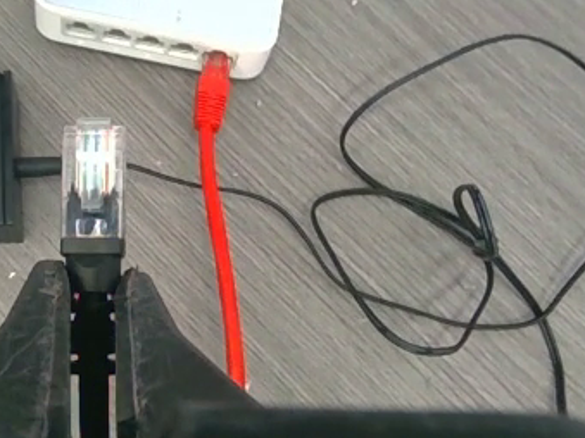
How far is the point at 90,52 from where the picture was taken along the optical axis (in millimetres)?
321

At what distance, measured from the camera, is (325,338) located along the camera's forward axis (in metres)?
0.32

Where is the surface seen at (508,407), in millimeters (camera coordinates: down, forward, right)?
(75, 328, 83)

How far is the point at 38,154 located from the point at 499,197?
20.0 centimetres

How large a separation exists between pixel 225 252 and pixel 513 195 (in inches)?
5.60

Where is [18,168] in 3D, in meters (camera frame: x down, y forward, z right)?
(-0.020, 0.282, -0.108)

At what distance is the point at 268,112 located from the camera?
0.34 meters

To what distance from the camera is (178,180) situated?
1.015 ft

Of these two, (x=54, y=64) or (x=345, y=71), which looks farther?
(x=345, y=71)

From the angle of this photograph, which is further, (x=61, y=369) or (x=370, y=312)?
(x=370, y=312)

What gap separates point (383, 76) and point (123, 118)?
0.392 feet

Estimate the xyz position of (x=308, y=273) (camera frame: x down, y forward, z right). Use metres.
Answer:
(0.022, 0.321, 0.005)

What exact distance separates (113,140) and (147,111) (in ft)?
0.63

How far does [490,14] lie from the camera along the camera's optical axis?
0.38m

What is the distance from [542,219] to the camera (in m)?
0.35

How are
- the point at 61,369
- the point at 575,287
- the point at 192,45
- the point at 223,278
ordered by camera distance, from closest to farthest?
1. the point at 61,369
2. the point at 223,278
3. the point at 192,45
4. the point at 575,287

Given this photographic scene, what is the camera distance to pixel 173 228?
31.0cm

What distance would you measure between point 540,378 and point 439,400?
0.04 m

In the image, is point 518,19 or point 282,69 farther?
point 518,19

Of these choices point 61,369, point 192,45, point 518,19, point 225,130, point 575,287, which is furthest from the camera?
point 518,19

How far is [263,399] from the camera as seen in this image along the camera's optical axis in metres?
0.30

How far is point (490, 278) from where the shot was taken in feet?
1.08
